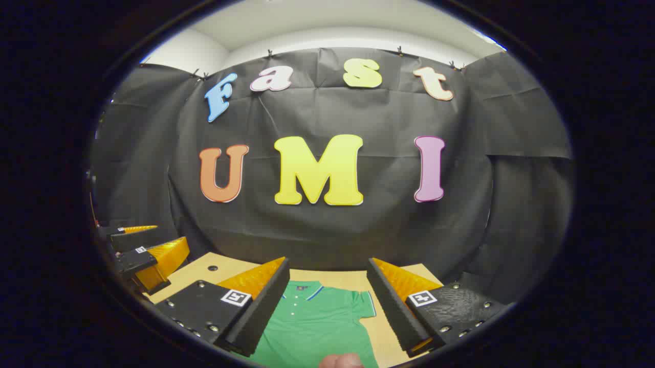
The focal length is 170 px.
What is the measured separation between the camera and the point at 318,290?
0.500 m

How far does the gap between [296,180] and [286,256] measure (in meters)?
0.384

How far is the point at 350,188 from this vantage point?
0.625 meters

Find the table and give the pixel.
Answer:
[386,329]

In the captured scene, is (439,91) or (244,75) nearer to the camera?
(439,91)

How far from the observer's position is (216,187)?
2.142 ft

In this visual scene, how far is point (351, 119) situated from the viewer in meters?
0.648

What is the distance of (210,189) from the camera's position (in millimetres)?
653

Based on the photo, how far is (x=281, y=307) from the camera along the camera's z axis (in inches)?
14.38

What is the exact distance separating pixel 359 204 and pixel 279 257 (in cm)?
44.3

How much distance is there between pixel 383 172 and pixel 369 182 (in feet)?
0.240

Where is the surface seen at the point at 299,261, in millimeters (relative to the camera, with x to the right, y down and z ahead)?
(-130, 373, 658)

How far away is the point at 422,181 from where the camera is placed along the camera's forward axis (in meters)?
0.590

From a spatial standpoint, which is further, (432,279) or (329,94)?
(329,94)

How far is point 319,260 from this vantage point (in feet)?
2.145

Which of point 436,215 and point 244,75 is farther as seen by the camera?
point 244,75

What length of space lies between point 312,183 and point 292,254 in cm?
36.6

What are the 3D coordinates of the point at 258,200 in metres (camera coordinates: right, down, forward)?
(-0.296, 0.059, 0.649)
